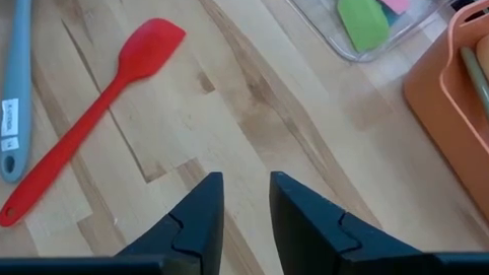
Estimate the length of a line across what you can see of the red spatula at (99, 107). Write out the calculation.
Actual span ≈ 20.7 cm
Edge pixels: (1, 225), (170, 22)
Apparent span = sqrt((170 - 1)^2 + (225 - 22)^2) = 264 px
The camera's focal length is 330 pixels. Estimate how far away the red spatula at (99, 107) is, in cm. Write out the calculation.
Distance from the camera = focal length * actual span / apparent span = 330 * 20.7 / 264 = 25.9 cm
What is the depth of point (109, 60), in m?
0.28
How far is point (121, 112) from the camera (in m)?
0.27
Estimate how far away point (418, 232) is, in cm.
26.2
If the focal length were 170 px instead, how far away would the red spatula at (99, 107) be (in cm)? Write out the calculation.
Distance from the camera = focal length * actual span / apparent span = 170 * 20.7 / 264 = 13.3 cm
